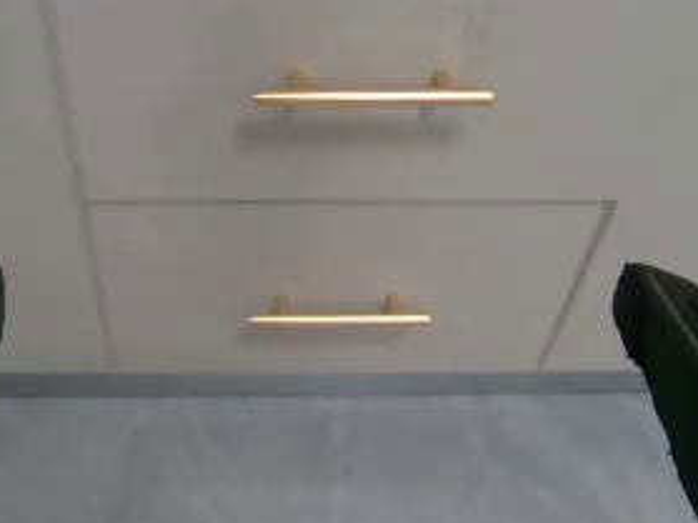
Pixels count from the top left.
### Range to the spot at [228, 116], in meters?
Maybe 0.565 m.

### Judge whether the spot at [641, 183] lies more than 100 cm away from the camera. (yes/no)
No.

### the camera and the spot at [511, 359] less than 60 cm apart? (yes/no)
No.

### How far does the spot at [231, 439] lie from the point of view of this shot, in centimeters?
78.0 cm or so.

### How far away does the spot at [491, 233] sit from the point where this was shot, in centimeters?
It's roughly 69.2 cm from the lens.

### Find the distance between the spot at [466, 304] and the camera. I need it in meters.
Looks like 0.759 m.

